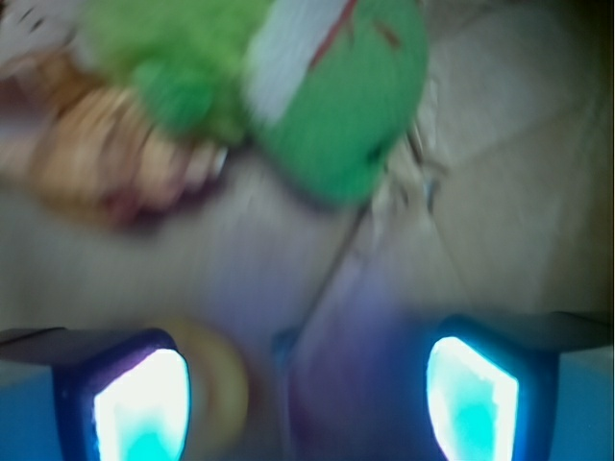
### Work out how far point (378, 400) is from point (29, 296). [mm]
93

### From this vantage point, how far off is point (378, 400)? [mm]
79

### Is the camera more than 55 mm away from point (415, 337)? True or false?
true

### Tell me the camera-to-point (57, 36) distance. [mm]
69

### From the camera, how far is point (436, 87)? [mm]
73

